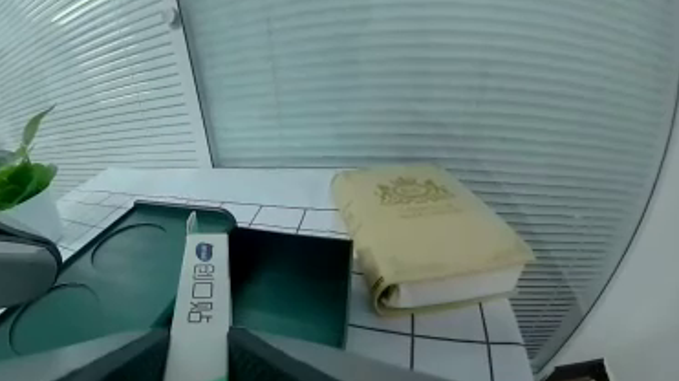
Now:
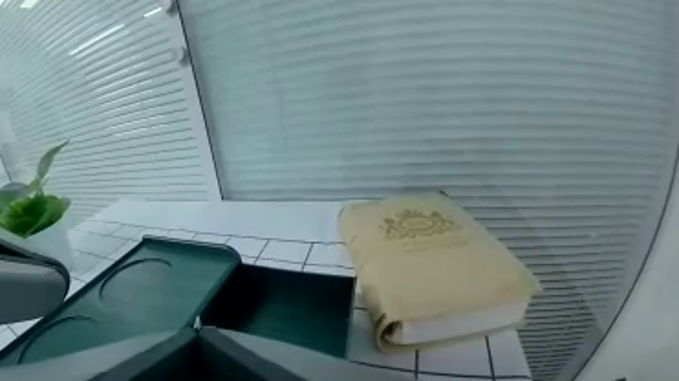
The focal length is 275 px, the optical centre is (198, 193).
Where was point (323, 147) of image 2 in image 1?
[315, 115]
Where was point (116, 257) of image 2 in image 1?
[106, 224]
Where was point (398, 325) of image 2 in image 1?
[394, 288]
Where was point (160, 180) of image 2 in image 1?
[149, 148]
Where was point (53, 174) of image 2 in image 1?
[39, 143]
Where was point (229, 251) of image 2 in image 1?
[224, 214]
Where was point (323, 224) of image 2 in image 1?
[316, 190]
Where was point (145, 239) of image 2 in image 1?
[136, 204]
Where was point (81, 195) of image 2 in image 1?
[68, 164]
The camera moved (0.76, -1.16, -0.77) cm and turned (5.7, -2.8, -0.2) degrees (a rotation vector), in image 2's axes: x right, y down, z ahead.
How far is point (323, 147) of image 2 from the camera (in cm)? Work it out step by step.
Same point in image 1: (315, 115)
Lens distortion: too large to triangulate
Depth by eye ≈ 50.1 cm
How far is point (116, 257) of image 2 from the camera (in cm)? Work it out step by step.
Same point in image 1: (106, 224)
Lens distortion: small
With the camera's turn undone = (106, 224) rotated by (-5.7, 2.8, 0.2) degrees = (119, 251)
Disparity in y = 251 − 257 = -6 px, too small to triangulate
Depth by eye ≈ 48.8 cm
